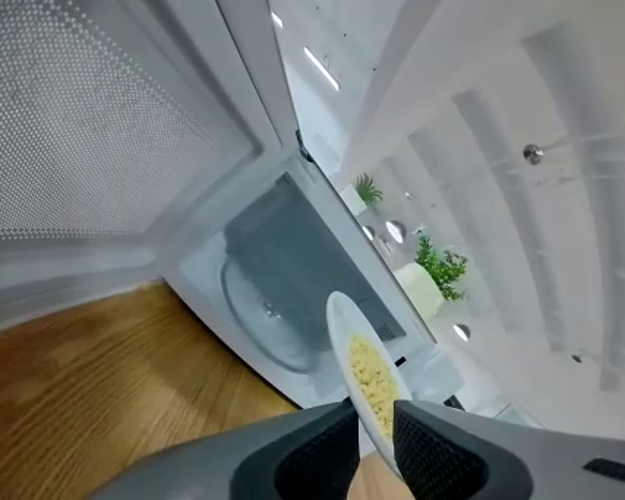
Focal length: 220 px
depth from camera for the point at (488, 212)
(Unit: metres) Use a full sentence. The point at (488, 212) sits 2.959 m from the camera.
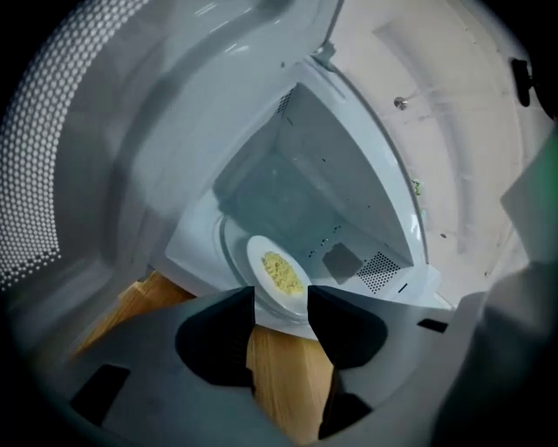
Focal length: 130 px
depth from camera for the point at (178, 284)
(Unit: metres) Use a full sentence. The point at (178, 284) sits 0.103 m from the camera.
